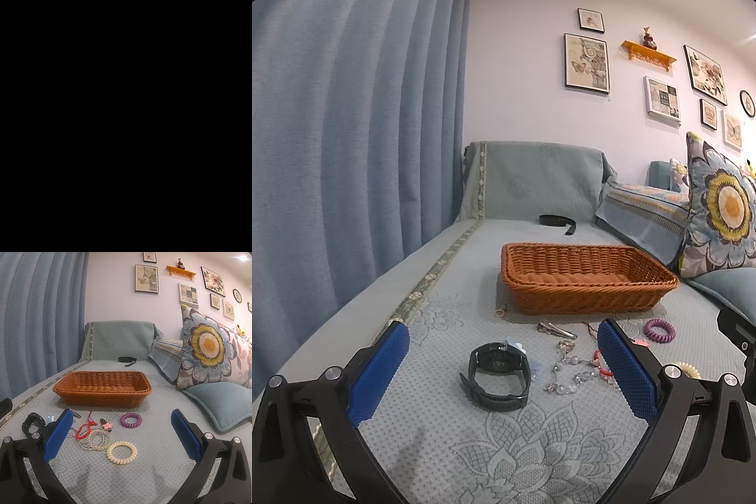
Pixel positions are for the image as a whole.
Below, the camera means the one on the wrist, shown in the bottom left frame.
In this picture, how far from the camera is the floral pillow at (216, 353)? approx. 37.7 centimeters
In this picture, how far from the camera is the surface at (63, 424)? approx. 8.3 centimeters
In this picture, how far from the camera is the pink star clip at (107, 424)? approx. 25.2 centimeters
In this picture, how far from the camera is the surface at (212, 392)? approx. 33.0 centimeters
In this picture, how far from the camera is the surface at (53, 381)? approx. 53.3 centimeters
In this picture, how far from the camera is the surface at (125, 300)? approx. 125.0 centimeters
